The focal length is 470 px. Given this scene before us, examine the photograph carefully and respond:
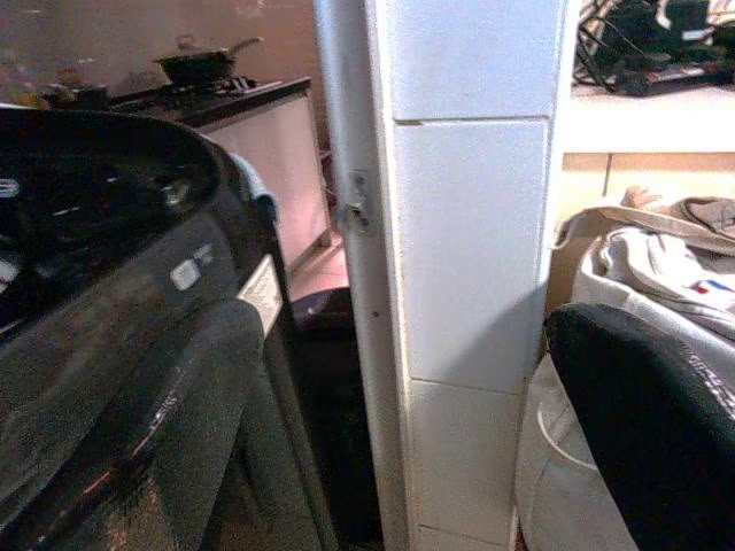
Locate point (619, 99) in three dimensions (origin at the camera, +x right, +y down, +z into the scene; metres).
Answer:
(0.374, -0.268, 0.704)

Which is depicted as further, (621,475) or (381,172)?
(381,172)

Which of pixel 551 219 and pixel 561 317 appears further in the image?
pixel 551 219

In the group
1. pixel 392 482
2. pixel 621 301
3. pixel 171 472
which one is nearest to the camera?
pixel 171 472

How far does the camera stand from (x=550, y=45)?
1.018ft

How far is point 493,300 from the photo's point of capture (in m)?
0.421

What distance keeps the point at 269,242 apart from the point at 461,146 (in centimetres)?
16.3

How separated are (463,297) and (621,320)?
34.8 centimetres

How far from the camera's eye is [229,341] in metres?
0.085

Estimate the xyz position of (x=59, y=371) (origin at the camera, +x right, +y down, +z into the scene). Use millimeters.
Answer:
(-124, 38, 184)

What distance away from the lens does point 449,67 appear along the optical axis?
1.091 ft

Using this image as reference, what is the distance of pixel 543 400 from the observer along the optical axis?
40.4 centimetres

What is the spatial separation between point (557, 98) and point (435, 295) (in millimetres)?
192

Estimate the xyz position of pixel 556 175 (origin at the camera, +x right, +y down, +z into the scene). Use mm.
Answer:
(139, -77, 353)

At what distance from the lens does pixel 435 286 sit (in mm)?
428

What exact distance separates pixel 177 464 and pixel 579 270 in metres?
0.371

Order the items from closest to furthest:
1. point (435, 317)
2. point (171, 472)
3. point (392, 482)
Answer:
1. point (171, 472)
2. point (435, 317)
3. point (392, 482)

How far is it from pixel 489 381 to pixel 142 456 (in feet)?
1.453

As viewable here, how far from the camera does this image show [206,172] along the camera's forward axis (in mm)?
323

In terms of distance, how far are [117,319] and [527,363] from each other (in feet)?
1.165

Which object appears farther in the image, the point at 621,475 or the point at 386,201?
the point at 386,201

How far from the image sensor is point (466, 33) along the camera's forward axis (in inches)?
12.55

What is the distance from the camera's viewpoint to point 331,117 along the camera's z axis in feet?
1.242
